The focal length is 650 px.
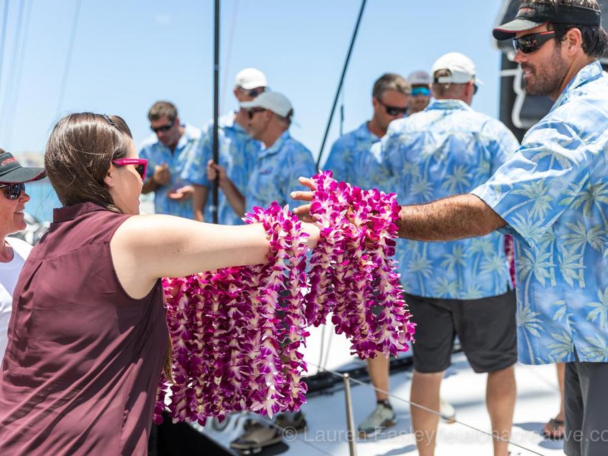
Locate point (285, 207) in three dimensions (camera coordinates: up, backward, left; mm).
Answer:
(51, -1660, 46)

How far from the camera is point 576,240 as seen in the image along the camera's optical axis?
1.89m

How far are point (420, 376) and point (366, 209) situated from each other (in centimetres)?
162

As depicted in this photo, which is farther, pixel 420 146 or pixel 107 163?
pixel 420 146

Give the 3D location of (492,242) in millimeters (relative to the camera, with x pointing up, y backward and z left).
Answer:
(-72, -3168, -925)

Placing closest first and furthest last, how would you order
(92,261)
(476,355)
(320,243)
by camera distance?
(92,261) → (320,243) → (476,355)

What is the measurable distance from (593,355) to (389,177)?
6.36 ft

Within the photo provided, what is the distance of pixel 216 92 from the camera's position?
13.1 feet

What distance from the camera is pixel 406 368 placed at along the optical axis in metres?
4.94

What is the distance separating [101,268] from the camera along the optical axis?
4.53 ft

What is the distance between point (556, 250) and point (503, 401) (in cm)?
143

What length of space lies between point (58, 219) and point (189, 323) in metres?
0.54

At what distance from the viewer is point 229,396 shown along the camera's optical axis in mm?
1865

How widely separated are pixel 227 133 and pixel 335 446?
2.82 m

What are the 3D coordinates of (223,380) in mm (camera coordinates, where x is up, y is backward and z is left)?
(-440, -1869, 232)

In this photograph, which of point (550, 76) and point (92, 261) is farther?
point (550, 76)

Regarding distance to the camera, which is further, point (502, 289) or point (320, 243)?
point (502, 289)

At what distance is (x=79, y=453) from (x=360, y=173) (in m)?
3.02

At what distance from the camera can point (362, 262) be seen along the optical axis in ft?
6.02

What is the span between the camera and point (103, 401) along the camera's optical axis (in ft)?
4.61

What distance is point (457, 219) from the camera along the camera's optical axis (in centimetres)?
186

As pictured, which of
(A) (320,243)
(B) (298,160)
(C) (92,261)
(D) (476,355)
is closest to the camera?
(C) (92,261)

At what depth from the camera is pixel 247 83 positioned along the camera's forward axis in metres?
4.68
